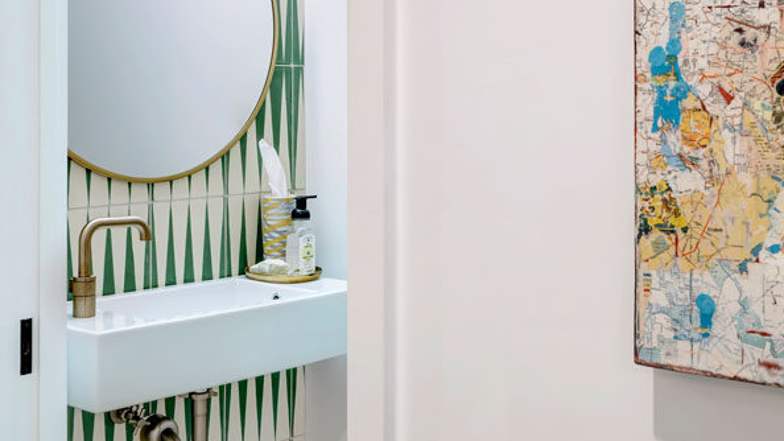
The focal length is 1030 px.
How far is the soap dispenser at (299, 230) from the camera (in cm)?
266.6
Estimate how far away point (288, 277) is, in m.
2.637
